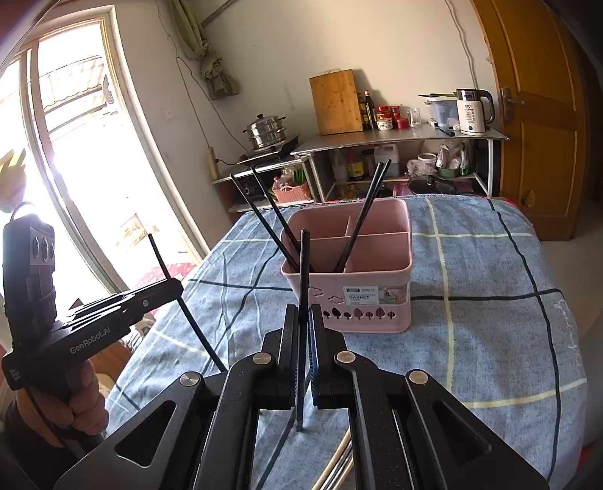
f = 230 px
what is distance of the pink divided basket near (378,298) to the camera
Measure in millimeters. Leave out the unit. 247
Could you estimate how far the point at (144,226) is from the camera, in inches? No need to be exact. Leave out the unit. 138
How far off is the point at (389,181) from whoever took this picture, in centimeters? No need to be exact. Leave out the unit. 141
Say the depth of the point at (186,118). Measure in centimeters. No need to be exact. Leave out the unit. 127
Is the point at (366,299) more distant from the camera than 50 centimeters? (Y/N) N
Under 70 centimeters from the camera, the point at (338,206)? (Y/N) Y
